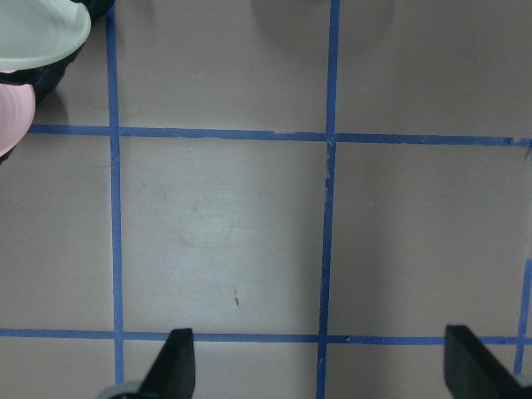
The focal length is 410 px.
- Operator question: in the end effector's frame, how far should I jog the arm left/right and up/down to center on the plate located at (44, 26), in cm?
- 24 cm left; 18 cm up.
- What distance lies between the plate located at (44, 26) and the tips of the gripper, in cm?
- 38 cm.
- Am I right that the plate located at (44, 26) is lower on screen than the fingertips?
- No.
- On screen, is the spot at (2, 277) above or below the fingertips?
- Above.
